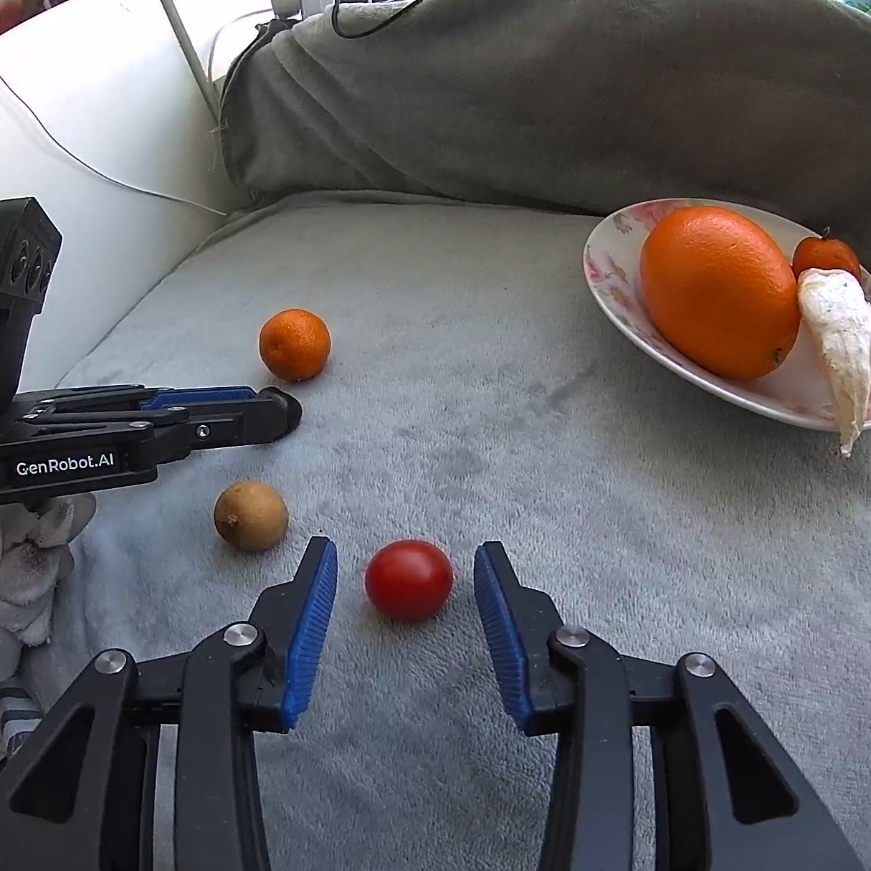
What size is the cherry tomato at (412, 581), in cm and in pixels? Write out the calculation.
Actual span ≈ 2.5 cm
Endpoints: (365, 574), (451, 587)
Apparent span = √((451 - 365)² + (587 - 574)²) = 87 px
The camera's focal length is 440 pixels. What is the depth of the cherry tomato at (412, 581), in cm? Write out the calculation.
Distance = focal length × actual span / apparent span = 440 × 2.5 / 87 = 12.6 cm
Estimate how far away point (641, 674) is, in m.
0.067
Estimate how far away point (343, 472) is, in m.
0.173
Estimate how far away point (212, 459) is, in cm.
19.9
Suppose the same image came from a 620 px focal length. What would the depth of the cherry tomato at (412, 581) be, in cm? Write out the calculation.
Distance = focal length × actual span / apparent span = 620 × 2.5 / 87 = 17.8 cm
